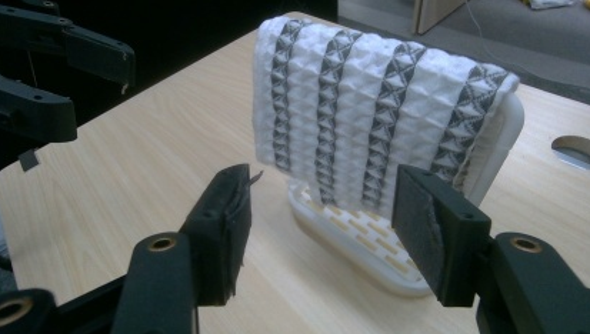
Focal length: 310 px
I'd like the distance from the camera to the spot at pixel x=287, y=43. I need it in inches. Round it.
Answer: Close to 7 inches.
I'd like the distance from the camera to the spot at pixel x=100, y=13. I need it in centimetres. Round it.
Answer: About 93 centimetres from the camera.
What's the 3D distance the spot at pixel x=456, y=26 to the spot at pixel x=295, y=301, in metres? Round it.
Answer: About 1.90 metres apart.
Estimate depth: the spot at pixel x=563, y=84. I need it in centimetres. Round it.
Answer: The depth is 130 centimetres.
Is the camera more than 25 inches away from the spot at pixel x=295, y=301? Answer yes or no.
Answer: No
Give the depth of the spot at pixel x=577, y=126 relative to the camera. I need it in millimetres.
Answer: That's 352 millimetres.
